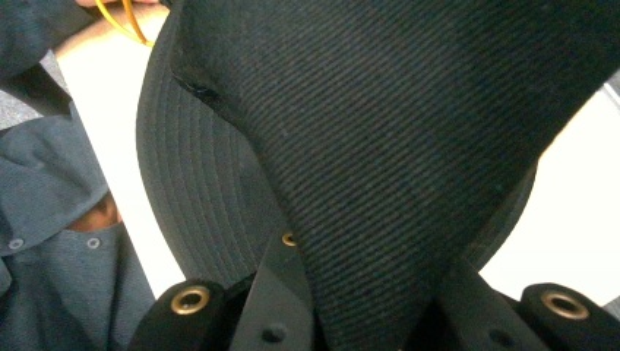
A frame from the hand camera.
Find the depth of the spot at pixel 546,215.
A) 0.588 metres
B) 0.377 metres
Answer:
B)
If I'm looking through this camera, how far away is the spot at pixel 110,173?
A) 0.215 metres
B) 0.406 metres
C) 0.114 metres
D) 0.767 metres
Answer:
B)
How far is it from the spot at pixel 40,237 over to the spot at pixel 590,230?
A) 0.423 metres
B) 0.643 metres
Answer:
B)
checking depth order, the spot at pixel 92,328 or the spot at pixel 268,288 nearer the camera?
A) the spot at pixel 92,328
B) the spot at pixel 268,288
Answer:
B)
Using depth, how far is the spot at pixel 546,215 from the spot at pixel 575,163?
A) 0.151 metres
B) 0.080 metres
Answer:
B)
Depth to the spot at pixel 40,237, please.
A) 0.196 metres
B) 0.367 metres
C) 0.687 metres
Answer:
B)
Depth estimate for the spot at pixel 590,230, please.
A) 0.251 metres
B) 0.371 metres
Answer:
B)
